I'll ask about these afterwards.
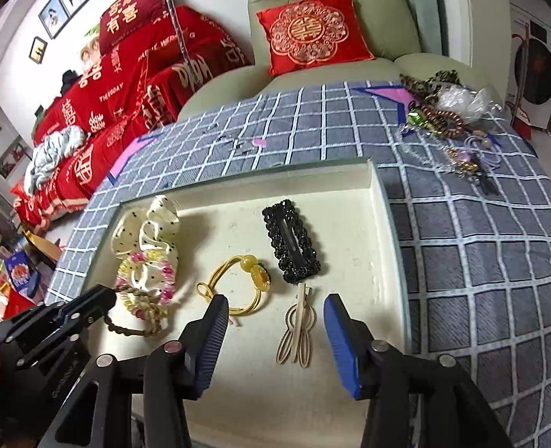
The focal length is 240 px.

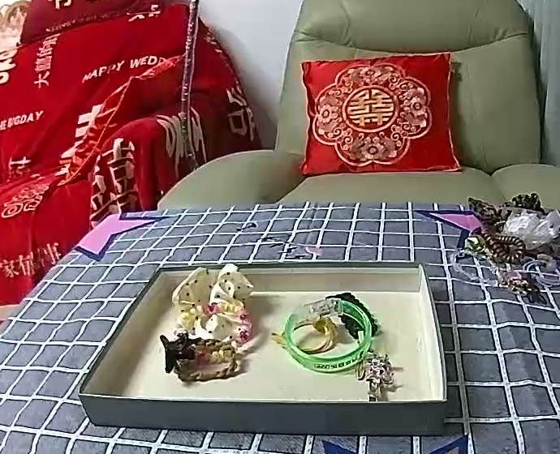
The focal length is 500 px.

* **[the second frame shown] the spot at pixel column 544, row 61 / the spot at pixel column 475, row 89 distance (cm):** 27.0
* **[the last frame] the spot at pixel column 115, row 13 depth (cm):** 176.2
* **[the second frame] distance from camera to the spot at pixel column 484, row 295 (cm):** 49.7
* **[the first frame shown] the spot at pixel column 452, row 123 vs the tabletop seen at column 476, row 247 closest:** tabletop seen at column 476, row 247
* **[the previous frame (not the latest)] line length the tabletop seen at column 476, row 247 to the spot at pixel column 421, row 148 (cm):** 12.7
